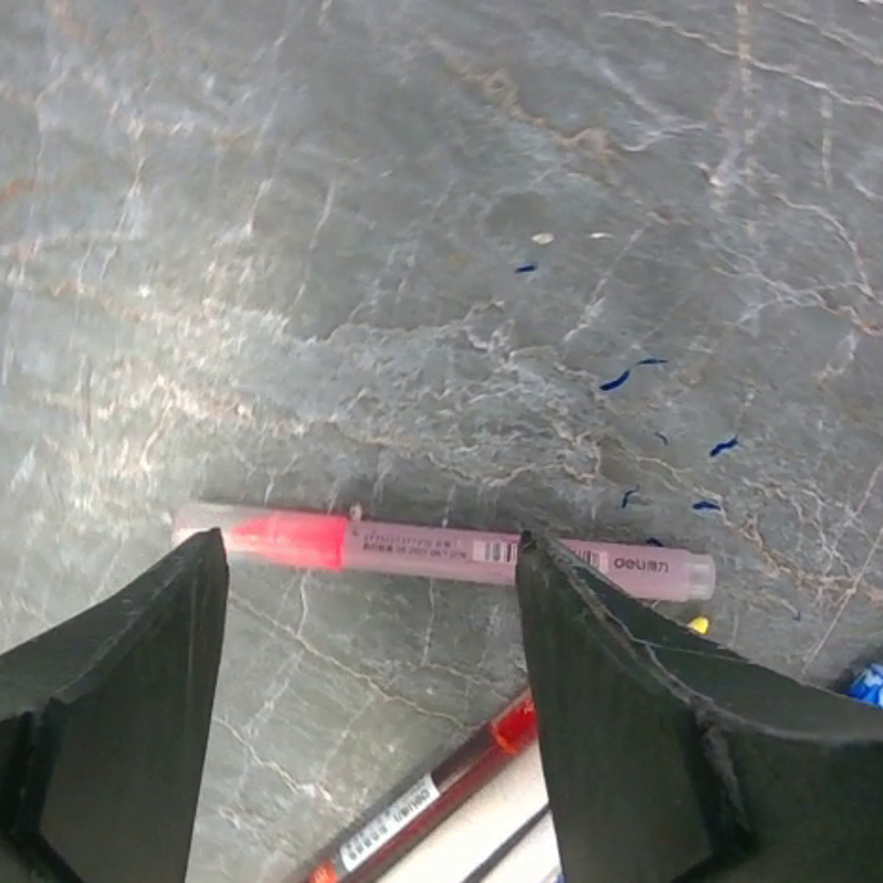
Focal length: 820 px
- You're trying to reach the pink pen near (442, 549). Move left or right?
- Right.
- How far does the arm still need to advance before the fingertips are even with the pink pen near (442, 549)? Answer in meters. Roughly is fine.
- 0.02 m.
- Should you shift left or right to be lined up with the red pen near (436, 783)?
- Right.
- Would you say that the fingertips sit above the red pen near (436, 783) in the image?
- Yes.
